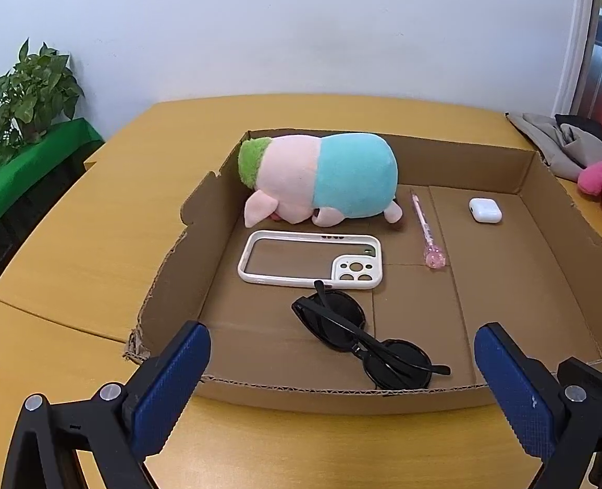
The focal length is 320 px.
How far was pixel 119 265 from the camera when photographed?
1.196ft

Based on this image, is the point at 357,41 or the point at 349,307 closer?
the point at 349,307

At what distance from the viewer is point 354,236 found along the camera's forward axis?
0.357m

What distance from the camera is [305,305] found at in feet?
0.872

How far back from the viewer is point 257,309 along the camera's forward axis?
0.999 ft

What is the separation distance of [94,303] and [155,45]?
2.688 feet

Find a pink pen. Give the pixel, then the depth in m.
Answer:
[426,231], 0.367 m

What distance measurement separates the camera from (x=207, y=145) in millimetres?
599

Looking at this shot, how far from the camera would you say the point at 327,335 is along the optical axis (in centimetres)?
26.3

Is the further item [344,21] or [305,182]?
[344,21]

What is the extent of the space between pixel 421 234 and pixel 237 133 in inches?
17.38

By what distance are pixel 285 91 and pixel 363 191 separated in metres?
0.648

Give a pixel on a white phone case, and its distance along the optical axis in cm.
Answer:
[311,259], 34.8 cm

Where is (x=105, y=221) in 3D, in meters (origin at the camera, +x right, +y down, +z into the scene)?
(-0.307, -0.032, 0.434)

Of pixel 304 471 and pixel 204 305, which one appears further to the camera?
pixel 204 305

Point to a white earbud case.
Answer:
(486, 210)

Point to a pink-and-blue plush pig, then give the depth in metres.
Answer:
[327, 179], 0.332 metres

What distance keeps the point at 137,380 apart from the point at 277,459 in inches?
7.06

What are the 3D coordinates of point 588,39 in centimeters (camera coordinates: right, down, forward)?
(87.5, -64.7, 53.1)

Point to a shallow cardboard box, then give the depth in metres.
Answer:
[577, 257], 0.280 metres

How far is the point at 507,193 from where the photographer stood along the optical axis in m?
0.435

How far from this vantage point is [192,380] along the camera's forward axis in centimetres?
9.6
